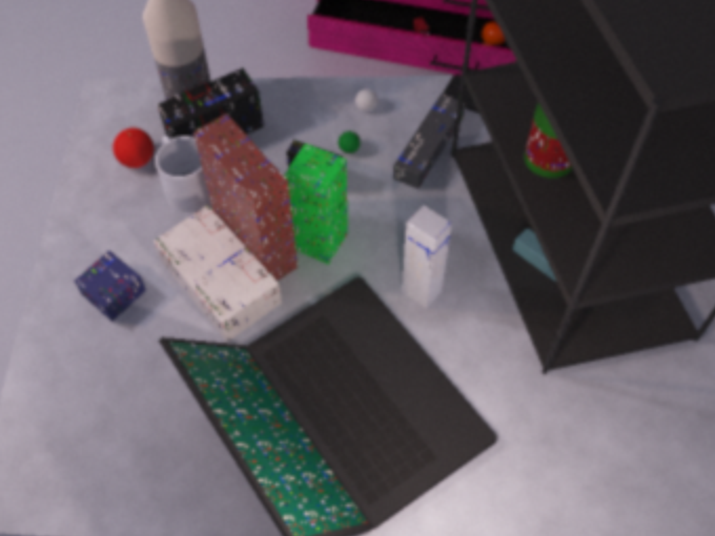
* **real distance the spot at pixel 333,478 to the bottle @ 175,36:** 0.7 meters
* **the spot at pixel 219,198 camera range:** 1.3 meters
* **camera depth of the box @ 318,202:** 1.2 meters
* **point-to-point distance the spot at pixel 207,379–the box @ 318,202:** 0.3 meters
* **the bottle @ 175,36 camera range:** 1.3 meters
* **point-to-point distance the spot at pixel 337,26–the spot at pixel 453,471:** 1.5 meters
